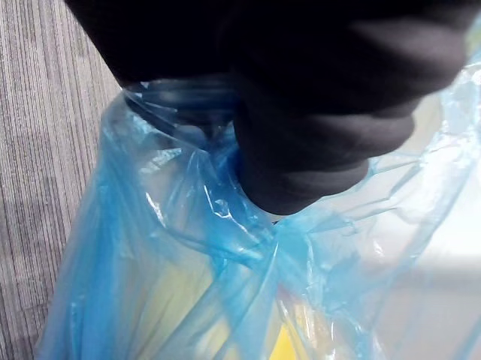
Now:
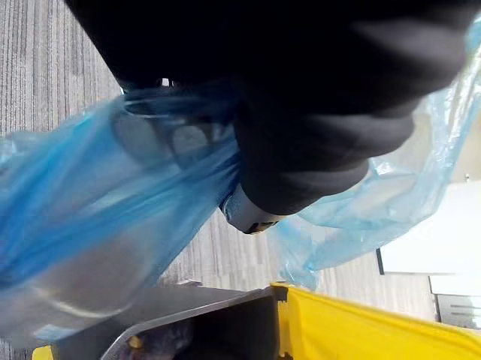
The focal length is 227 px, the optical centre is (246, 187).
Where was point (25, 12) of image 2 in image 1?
out of view
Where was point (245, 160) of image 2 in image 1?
on the gripper
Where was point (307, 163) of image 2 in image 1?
on the gripper
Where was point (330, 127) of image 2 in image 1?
on the gripper
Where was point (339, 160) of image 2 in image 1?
on the gripper
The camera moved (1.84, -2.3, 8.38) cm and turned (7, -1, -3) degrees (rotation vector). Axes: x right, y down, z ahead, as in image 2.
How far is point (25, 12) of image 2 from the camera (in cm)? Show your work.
In image 1: out of view, so can't triangulate
Depth by eye ≈ 53.0 cm
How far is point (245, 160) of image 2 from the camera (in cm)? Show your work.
In image 1: it moves with the camera, so can't triangulate
Depth by eye ≈ 9.0 cm
